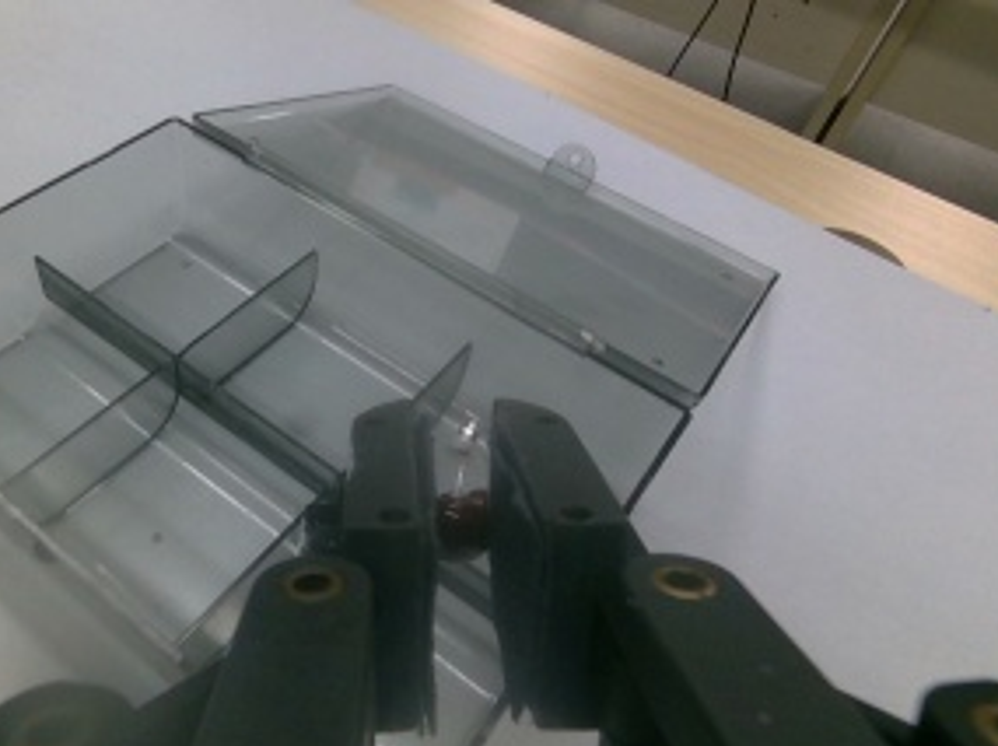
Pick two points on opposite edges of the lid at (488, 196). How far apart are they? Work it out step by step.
Physical size: about 19.9 cm
Opposite edges: (318, 97), (733, 339)
Apparent size = sqrt((733 - 318)^2 + (339 - 97)^2) = 480 px
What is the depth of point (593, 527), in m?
0.074
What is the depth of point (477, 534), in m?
0.095
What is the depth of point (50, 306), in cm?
24.4
